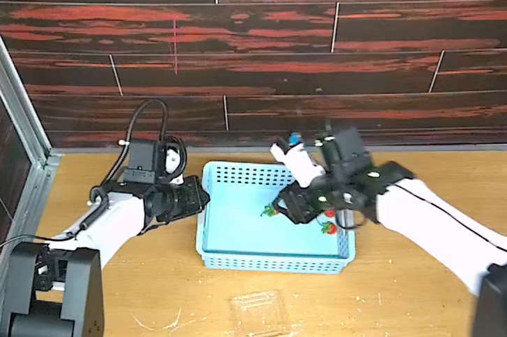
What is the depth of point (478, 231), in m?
0.58
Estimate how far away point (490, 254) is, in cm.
55.3
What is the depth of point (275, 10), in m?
0.95
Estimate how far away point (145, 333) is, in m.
0.94
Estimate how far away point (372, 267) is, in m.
1.01
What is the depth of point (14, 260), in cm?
54.2
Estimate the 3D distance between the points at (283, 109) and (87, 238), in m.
0.67
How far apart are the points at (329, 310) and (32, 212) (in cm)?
69.3
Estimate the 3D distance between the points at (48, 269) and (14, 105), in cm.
68.6
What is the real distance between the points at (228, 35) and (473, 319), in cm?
69.3
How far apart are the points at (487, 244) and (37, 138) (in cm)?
102.6
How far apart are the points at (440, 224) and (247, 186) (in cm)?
54.4
